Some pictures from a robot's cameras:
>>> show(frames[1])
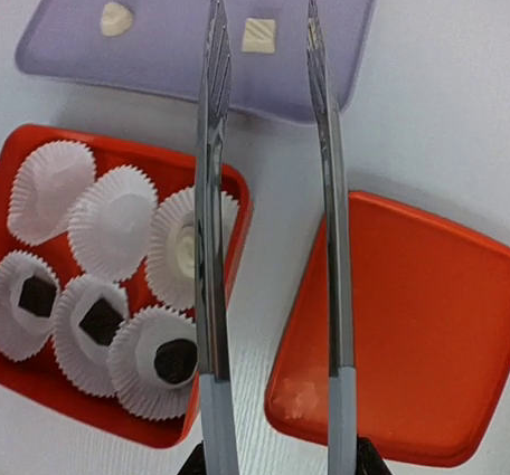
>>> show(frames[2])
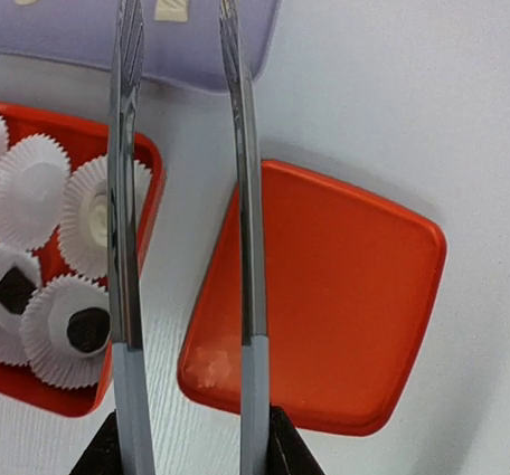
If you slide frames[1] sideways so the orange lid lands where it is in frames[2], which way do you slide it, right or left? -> left
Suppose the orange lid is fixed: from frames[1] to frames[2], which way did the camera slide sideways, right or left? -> right
